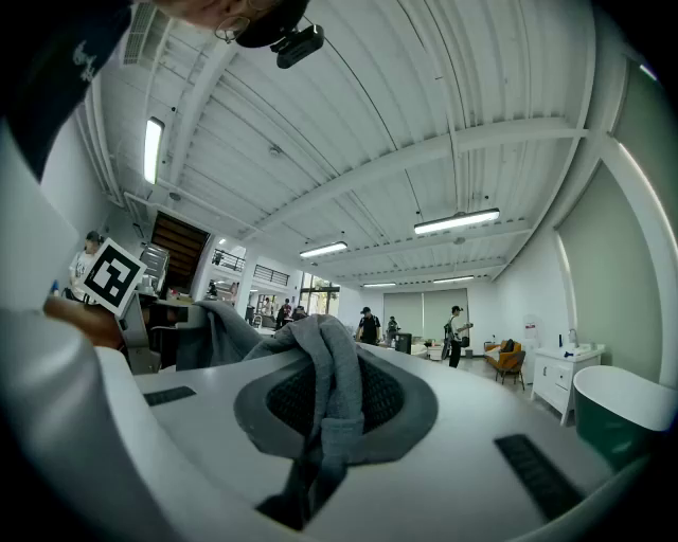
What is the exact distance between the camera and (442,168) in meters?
1.49

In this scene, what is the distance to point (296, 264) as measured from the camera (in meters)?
4.47

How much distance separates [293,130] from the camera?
1.29 m

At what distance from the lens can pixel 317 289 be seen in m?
4.94

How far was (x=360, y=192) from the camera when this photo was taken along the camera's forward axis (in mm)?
2060

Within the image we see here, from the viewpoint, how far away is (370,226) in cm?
282.7

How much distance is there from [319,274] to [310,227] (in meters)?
1.84

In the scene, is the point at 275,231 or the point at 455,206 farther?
the point at 275,231

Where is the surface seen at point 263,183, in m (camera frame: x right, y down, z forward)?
(-1.102, -1.169, 2.008)

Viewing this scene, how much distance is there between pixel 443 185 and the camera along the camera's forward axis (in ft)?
5.63

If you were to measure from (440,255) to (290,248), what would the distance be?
12.456 feet

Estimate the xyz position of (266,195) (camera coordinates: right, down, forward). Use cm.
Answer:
(-115.3, -109.4, 224.3)

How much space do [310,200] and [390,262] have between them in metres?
2.96

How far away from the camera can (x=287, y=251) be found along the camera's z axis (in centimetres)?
430.5

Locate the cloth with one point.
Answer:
[324, 387]

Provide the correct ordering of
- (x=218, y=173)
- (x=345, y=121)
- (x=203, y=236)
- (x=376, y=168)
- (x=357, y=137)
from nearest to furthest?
1. (x=345, y=121)
2. (x=357, y=137)
3. (x=376, y=168)
4. (x=218, y=173)
5. (x=203, y=236)

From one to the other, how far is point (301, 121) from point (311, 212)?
1.48 m

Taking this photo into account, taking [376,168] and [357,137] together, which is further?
[376,168]
